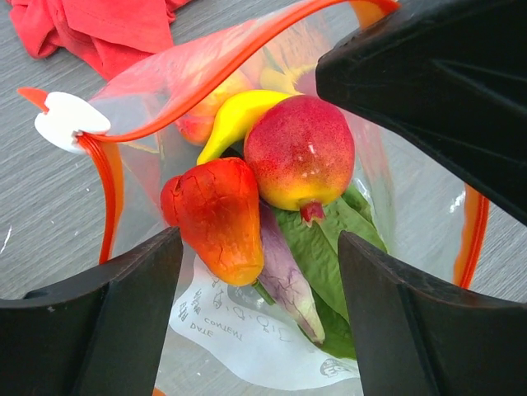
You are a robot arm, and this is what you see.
fingertip distance (the green leaf at (311, 245)) - 6.3 centimetres
the yellow banana at (244, 107) depth estimate - 22.4 centimetres
the yellow banana at (244, 107) lateral side - left
